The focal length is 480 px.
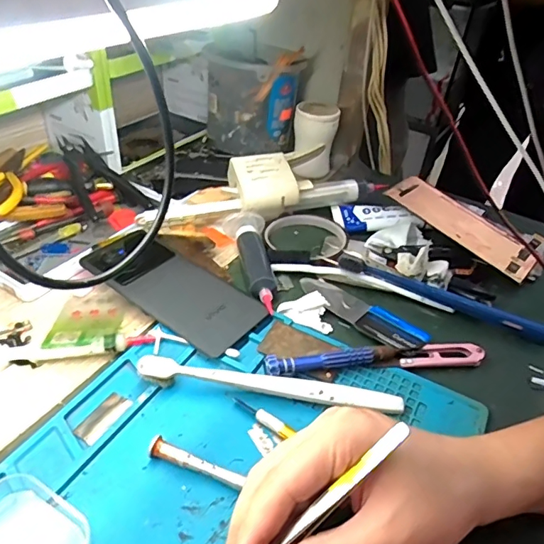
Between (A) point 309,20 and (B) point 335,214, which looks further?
(A) point 309,20

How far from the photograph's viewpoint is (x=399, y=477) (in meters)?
0.223

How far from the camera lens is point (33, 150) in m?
0.537

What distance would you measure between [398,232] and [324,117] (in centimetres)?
17.4

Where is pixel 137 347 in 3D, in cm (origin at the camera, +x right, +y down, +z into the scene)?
(-10.1, 5.7, 36.1)

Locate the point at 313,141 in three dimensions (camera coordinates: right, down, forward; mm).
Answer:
(51, -160, 593)

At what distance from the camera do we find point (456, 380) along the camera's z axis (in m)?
0.365

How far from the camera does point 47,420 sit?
312mm

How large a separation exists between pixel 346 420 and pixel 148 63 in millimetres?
193

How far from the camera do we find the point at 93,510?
0.272 m

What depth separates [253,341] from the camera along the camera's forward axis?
1.243 feet

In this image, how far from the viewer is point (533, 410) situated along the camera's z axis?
1.135 ft

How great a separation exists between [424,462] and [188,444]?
149 millimetres

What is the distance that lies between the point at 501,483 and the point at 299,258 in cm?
25.0

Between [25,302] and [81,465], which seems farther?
[25,302]

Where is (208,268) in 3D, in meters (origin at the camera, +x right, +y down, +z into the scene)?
(-0.057, -0.004, 0.436)

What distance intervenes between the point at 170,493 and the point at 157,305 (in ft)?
0.503

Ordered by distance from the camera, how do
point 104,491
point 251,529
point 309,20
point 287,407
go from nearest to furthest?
point 251,529
point 104,491
point 287,407
point 309,20

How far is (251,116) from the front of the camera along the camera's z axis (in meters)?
0.583

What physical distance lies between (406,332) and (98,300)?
259 millimetres

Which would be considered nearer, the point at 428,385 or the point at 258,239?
the point at 428,385

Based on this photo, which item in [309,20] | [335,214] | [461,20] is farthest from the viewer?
[461,20]

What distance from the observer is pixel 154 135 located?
2.178 feet
